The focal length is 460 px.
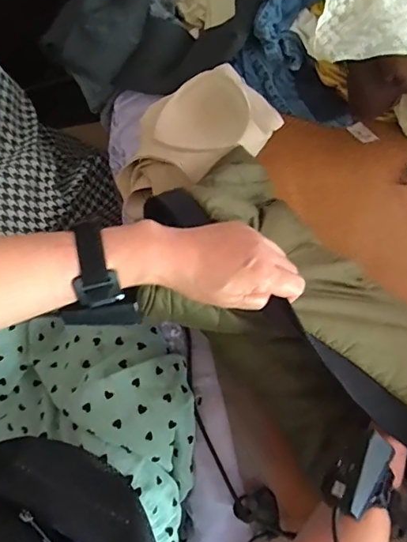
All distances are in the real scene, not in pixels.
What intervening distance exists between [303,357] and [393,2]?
0.47 m

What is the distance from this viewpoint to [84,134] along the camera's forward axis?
1340 millimetres

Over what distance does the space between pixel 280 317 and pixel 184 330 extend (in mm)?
177

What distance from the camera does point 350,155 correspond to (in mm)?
694

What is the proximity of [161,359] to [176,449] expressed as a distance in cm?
11.2

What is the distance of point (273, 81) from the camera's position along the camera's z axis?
2.335ft

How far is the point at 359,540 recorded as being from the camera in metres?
0.37

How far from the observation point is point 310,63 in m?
0.70

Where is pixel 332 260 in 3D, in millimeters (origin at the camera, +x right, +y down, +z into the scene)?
(142, -12, 510)

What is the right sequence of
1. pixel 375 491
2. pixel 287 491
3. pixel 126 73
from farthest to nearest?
pixel 126 73 > pixel 287 491 > pixel 375 491

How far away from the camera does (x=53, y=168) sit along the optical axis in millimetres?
891

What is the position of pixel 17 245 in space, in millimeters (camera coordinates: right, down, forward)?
(-144, -20, 356)

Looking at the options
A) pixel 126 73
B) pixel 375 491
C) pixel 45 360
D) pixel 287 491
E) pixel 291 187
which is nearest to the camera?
pixel 375 491

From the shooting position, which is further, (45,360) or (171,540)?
(45,360)

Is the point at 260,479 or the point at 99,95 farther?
the point at 99,95

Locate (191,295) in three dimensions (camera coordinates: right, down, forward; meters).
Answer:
(-0.010, 0.020, 0.387)

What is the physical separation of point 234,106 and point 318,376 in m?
0.38

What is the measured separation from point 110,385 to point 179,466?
141mm

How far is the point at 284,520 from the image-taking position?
1.682 feet

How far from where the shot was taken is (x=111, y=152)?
0.82 metres

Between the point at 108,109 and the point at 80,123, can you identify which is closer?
the point at 108,109

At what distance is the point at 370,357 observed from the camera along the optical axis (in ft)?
1.42

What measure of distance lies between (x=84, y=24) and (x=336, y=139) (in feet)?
1.39
